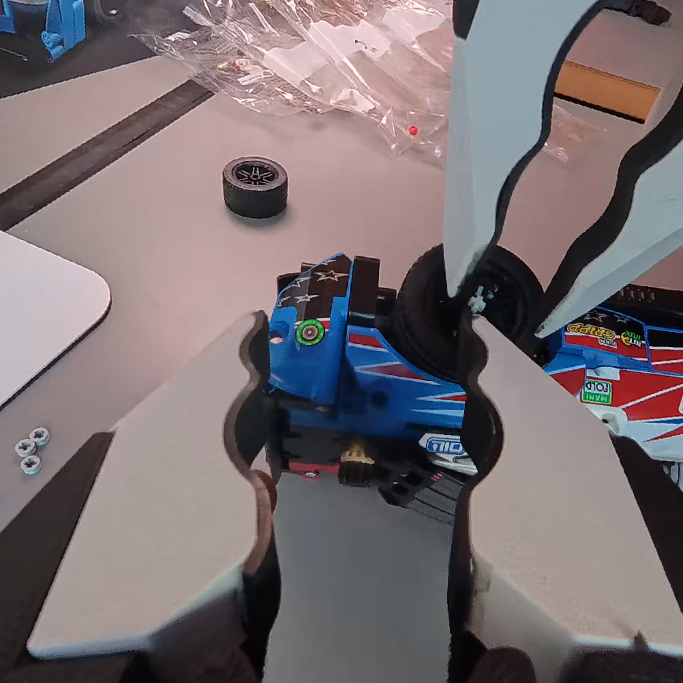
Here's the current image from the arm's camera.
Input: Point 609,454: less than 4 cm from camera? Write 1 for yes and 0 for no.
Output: 0
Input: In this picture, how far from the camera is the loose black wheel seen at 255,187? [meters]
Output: 0.374 m from the camera.
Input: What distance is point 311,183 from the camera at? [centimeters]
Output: The depth is 42.5 cm.
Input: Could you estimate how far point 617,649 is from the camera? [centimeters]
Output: Estimated at 5.9 cm.
